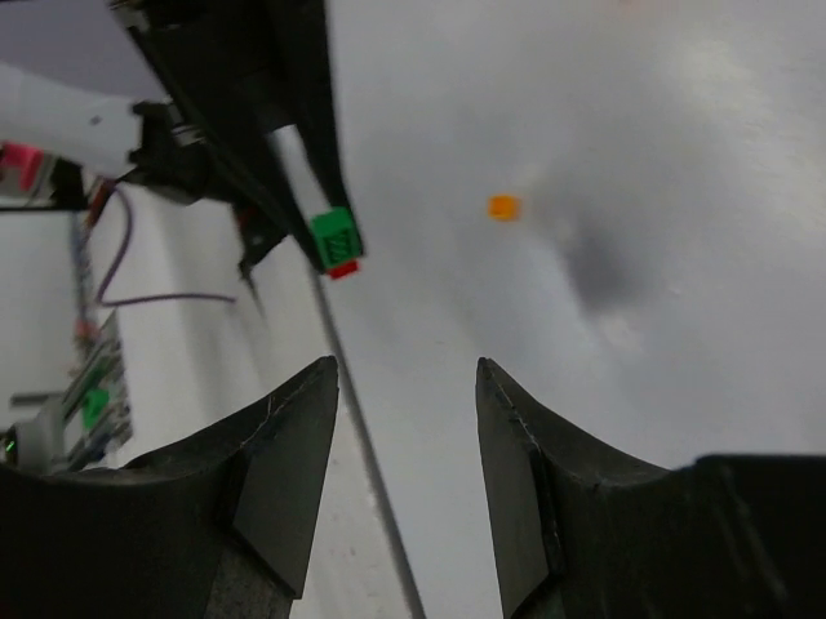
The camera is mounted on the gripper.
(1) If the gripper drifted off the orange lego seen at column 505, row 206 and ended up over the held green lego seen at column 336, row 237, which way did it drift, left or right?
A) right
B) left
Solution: B
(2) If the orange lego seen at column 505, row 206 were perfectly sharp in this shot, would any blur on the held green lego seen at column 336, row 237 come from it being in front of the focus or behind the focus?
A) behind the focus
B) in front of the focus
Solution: B
